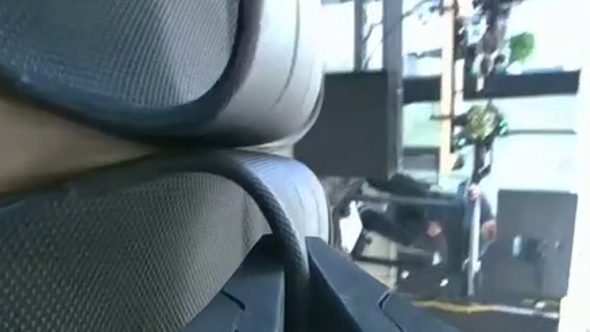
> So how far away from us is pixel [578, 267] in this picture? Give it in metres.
3.140 metres
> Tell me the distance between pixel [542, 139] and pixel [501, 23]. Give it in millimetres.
873 millimetres
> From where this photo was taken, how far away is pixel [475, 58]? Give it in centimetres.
311.6 centimetres
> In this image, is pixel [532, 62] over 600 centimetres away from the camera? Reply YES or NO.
NO
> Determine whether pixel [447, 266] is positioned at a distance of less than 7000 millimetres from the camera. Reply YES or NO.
YES
